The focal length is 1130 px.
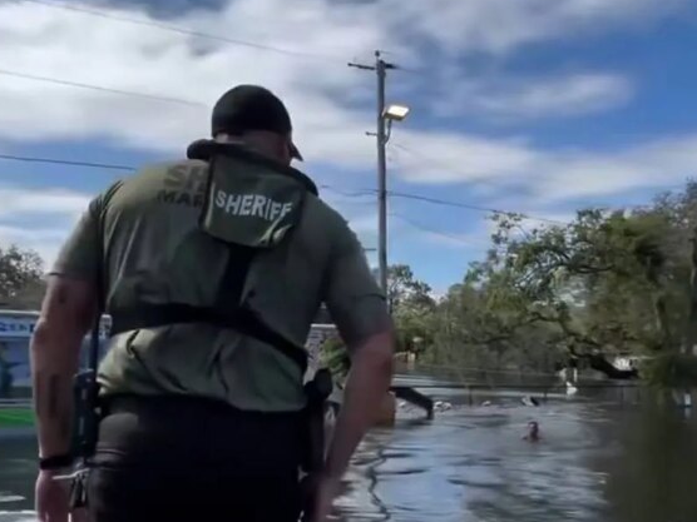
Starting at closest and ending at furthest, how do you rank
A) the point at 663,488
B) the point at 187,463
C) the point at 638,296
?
the point at 187,463 → the point at 663,488 → the point at 638,296

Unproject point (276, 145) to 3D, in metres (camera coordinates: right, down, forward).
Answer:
(-0.15, -0.24, 2.34)

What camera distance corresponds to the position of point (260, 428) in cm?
211

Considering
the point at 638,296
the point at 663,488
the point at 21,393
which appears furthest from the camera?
the point at 638,296

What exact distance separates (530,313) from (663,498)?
1144 inches

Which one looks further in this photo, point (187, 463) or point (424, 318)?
point (424, 318)

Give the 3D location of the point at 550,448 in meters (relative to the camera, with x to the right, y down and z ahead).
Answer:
(3.39, 3.15, 19.00)

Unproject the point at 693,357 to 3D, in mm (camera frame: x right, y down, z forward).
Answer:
(11973, 3345, 39256)

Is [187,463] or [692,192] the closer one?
[187,463]

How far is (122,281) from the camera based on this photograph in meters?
2.18

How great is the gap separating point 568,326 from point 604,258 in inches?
118

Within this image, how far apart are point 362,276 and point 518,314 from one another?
3962cm

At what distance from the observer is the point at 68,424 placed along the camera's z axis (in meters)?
2.21

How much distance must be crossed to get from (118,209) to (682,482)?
13.3 m

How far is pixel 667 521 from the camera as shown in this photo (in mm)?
10952

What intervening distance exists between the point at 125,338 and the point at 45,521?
0.43m

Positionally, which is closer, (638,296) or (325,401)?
(325,401)

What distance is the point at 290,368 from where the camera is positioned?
7.20 feet

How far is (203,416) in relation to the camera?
2.08m

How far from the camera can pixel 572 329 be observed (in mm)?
42751

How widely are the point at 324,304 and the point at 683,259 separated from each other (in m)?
39.4

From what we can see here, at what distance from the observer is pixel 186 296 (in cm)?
213

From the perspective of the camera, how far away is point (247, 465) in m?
2.08
